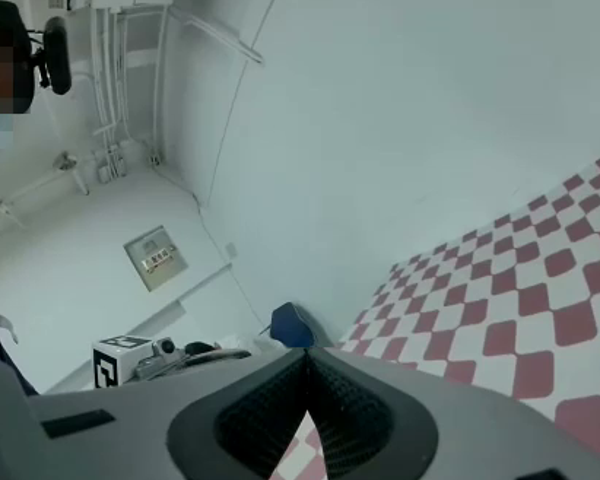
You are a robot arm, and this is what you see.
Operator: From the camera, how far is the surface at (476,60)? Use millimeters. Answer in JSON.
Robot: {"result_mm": 448}
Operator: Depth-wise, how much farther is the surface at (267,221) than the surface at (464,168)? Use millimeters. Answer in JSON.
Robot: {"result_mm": 958}
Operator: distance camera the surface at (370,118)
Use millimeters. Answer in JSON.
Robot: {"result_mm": 796}
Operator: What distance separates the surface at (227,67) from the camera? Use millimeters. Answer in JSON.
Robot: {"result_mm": 1136}
